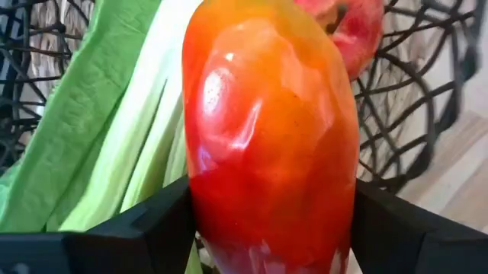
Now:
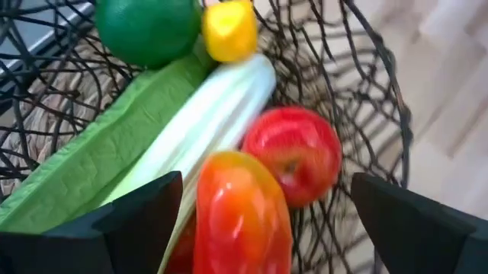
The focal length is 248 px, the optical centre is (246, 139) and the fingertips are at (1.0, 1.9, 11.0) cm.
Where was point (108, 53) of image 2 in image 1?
out of view
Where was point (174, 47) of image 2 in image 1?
out of view
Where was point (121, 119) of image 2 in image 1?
[96, 38]
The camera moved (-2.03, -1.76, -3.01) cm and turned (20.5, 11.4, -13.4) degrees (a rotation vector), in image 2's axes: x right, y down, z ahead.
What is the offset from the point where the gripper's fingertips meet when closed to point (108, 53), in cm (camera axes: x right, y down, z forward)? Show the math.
In image 1: out of view, so can't triangulate
Depth: about 25.7 cm
Right of the camera = (x - centre x) * depth / focal length = (108 - 246) * 25.7 / 248 = -14.3 cm
Down from the camera = (y - centre y) * depth / focal length = (53 - 139) * 25.7 / 248 = -8.9 cm
From the fingertips = (right, down, depth) - fingertips = (-14.3, -8.9, 25.7) - (1.0, 1.9, 11.0) = (-15.3, -10.8, 14.7) cm
Between the fingers? no
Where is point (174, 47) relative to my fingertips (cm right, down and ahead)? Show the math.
In image 1: out of view, so can't triangulate
Depth: about 19.8 cm
Right of the camera = (x - centre x) * depth / focal length = (174 - 246) * 19.8 / 248 = -5.7 cm
Down from the camera = (y - centre y) * depth / focal length = (47 - 139) * 19.8 / 248 = -7.3 cm
From the fingertips = (right, down, depth) - fingertips = (-5.7, -7.3, 19.8) - (1.0, 1.9, 11.0) = (-6.7, -9.2, 8.8) cm
Between the fingers? no
